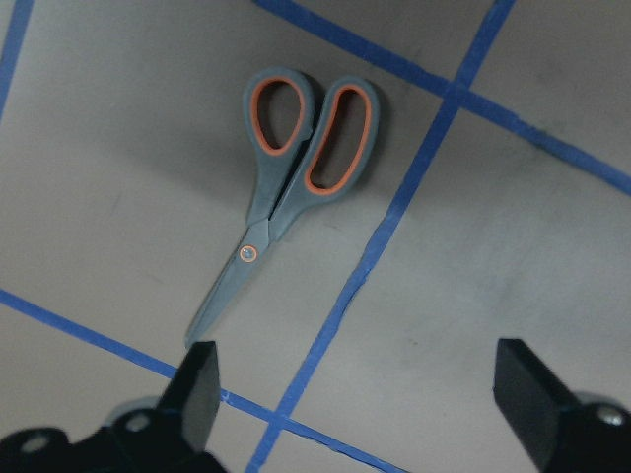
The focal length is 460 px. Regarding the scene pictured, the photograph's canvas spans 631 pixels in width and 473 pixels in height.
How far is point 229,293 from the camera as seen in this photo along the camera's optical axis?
0.291 metres

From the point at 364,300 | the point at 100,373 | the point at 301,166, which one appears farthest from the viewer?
the point at 100,373

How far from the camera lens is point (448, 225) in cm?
27.6

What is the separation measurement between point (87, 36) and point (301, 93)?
13.2cm

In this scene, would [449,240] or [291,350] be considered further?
[291,350]

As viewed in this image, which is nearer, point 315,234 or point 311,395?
point 315,234

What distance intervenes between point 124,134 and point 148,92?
3.0 centimetres

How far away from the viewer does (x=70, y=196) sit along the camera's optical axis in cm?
28.9

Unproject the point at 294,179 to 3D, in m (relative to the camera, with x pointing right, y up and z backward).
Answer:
(-0.015, 0.033, -0.266)

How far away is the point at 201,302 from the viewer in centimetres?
29.7

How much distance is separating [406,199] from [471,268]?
0.195ft

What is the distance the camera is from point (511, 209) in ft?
0.892

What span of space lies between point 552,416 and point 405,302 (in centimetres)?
18.6

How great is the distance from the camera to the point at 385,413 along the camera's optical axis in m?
0.307

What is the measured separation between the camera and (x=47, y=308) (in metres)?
0.305

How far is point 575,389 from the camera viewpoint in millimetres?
296

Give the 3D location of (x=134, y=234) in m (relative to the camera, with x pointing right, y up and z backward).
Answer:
(-0.118, 0.001, -0.291)

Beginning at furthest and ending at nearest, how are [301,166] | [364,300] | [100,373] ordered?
1. [100,373]
2. [364,300]
3. [301,166]

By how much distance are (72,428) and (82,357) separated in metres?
0.058

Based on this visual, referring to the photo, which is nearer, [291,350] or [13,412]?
[291,350]

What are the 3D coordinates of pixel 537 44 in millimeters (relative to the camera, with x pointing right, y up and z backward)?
(121, 106, -252)

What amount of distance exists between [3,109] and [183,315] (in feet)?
0.552

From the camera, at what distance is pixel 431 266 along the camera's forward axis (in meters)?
0.282
